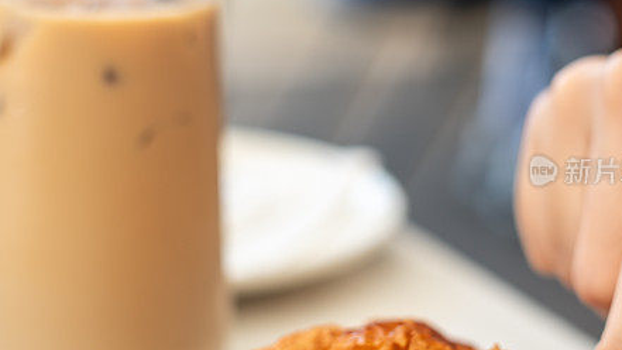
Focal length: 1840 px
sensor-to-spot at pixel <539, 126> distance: 21.8 inches.
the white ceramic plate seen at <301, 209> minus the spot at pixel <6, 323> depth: 7.1 inches.
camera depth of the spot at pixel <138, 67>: 22.7 inches.
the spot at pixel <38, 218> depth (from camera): 22.7 inches.
